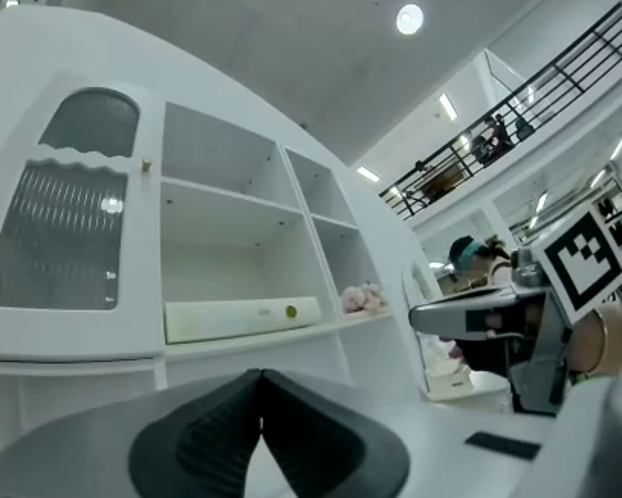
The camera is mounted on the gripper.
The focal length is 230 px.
The depth of the spot at <185, 248> is 0.581 m.
Of the spot at <314, 423> and the ribbed door panel located at <64, 231>, the one with the larger depth is the ribbed door panel located at <64, 231>.
The estimated depth of the spot at <385, 232> from the camera is 1.876 m.
The direct distance between the spot at <185, 248> and the ribbed door panel located at <64, 231> works out to 0.378 m.
Looking at the spot at <350, 294> and the spot at <344, 258>, the one further back is the spot at <344, 258>.
The z-distance from the camera to the spot at <346, 116> is 4.920 m.
